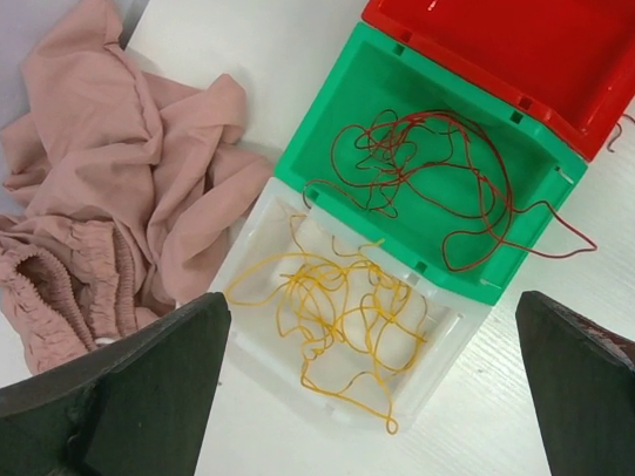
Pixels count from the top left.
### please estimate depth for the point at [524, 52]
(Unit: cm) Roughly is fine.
36 centimeters.

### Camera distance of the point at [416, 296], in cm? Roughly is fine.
40 centimeters.

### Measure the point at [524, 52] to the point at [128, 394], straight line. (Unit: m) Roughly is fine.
0.37 meters.

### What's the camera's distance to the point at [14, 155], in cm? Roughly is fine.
50 centimeters.

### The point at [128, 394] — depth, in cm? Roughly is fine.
9 centimeters.

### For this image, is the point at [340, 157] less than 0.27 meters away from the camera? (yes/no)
No.

